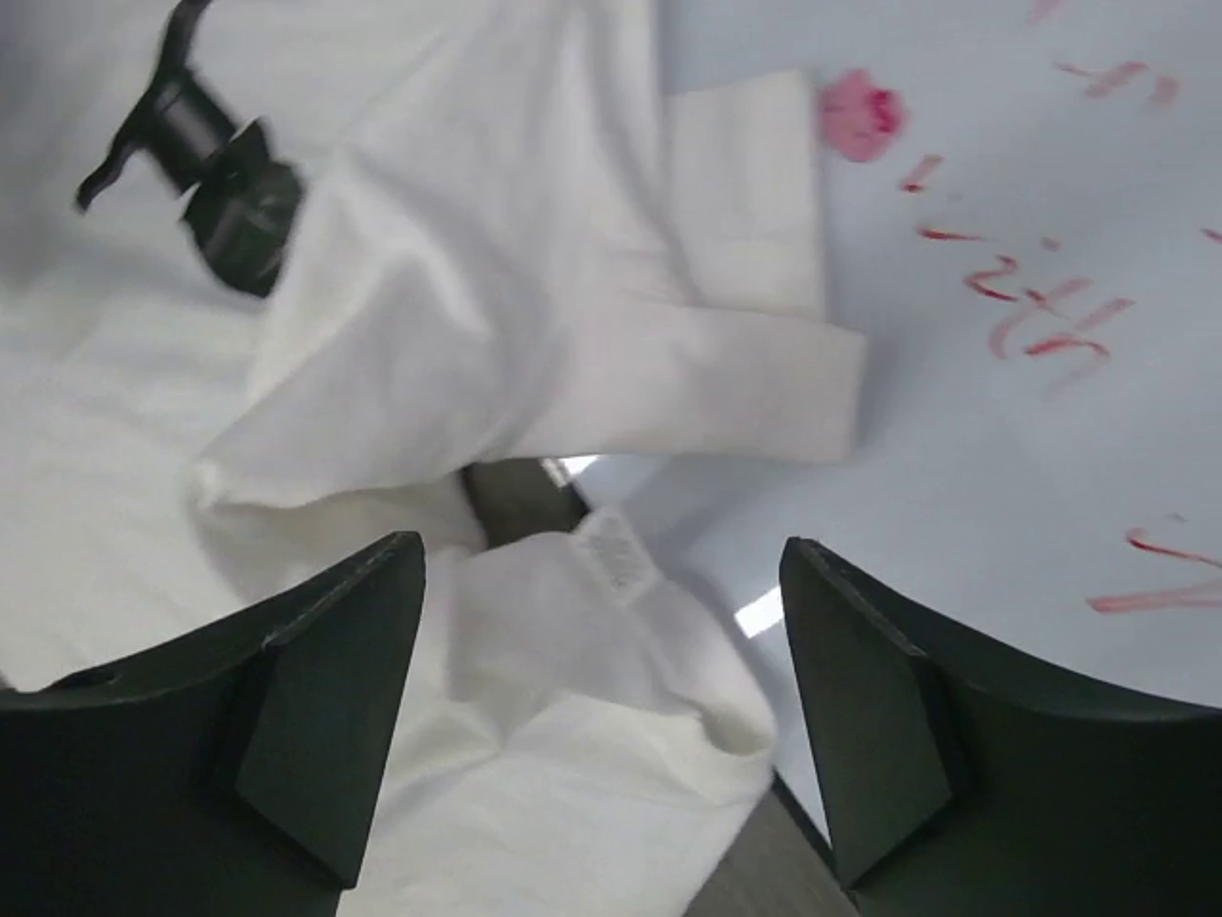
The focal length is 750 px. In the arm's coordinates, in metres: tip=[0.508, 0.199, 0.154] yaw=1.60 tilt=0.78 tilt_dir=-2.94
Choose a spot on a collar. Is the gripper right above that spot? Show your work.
Collar: at (615, 558)
Where the gripper would land: (665, 468)
Error right in the picture: about -0.016 m
Error up in the picture: about -0.033 m
Picture right, in the arm's axes = (cos(yaw), sin(yaw)) = (cos(1.60), sin(1.60)) = (-0.029, 1.000)
Picture up, in the arm's axes = (-sin(yaw), cos(yaw)) = (-1.000, -0.029)
Move = error right * picture right + error up * picture up = -0.016 * (-0.029, 1.000) + (-0.033) * (-1.000, -0.029) = (0.033, -0.015) m
New position = tip + move = (0.508, 0.199) + (0.033, -0.015) = (0.541, 0.184) m
Length of the move = sqrt(0.033^2 + (-0.015)^2) = 0.036 m
Lined up (within 0.02 m)? 0.036 >= 0.02, so no
